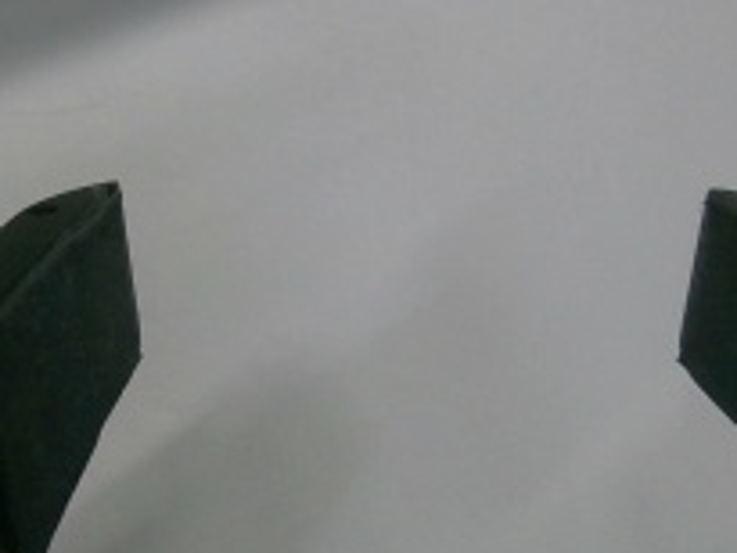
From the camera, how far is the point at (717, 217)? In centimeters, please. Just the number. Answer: 9.9
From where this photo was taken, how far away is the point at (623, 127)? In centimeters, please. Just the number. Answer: 18.9
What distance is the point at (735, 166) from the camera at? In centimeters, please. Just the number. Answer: 18.8
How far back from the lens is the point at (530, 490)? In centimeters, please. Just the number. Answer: 13.7
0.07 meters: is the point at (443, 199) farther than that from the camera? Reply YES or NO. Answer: YES
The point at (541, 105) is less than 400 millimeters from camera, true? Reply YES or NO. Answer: YES
